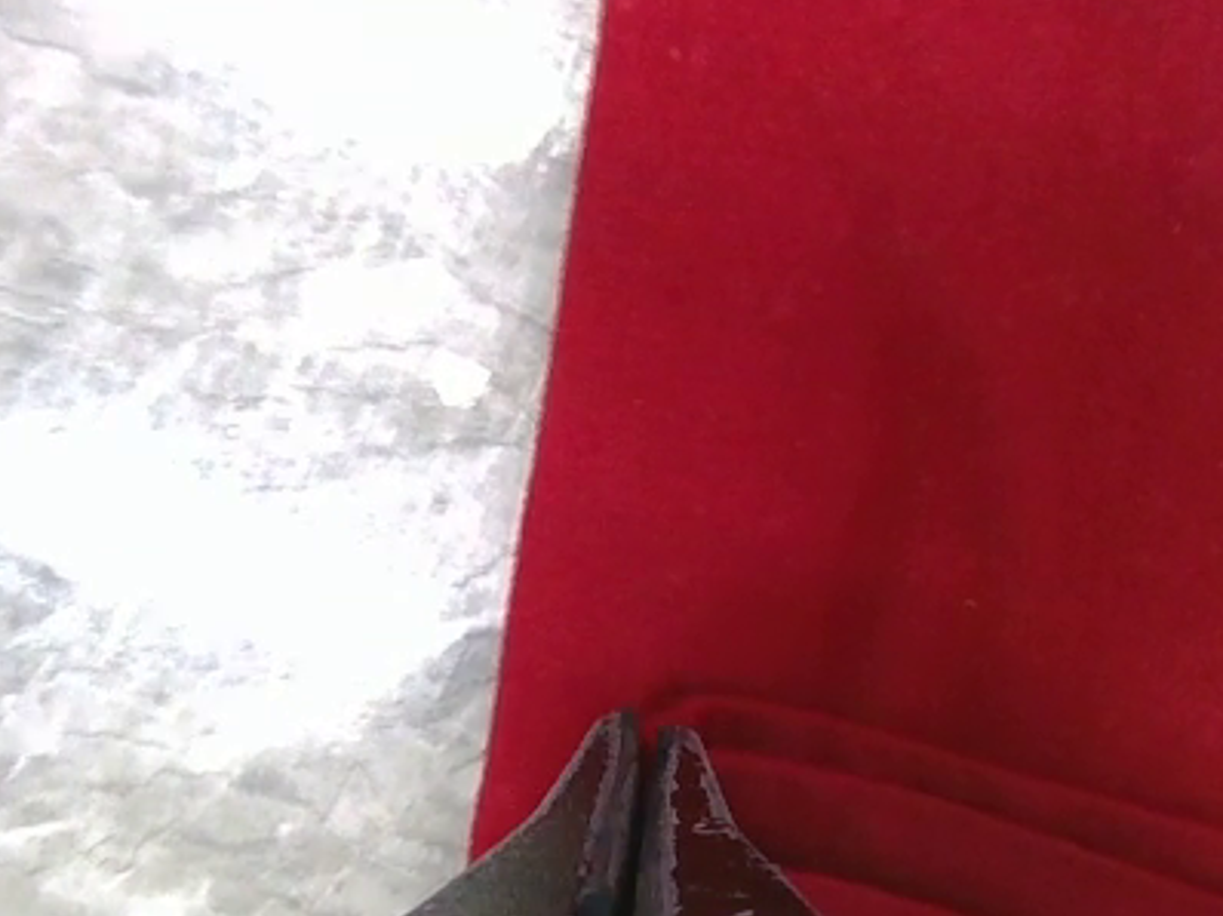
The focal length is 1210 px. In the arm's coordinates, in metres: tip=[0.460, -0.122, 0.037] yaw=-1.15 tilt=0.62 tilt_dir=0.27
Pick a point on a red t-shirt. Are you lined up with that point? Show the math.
Red t-shirt: pixel (1107, 327)
Where the gripper would land if lowered straight down: (647, 707)
Gap right in the image ≈ 0.058 m
Gap up in the image ≈ 0.052 m
Image right, in the arm's axes = (cos(yaw), sin(yaw)) = (cos(-1.15), sin(-1.15)) = (0.408, -0.913)
Image up, in the arm's axes = (-sin(yaw), cos(yaw)) = (0.913, 0.408)
Move = gap right * image right + gap up * image up = 0.058 * (0.408, -0.913) + 0.052 * (0.913, 0.408) = (0.071, -0.032) m
Target = tip + move = (0.460, -0.122) + (0.071, -0.032) = (0.531, -0.154) m
Length of the move = sqrt(0.071^2 + (-0.032)^2) = 0.078 m
Lined up (within 0.02 m)? 0.078 >= 0.02, so no
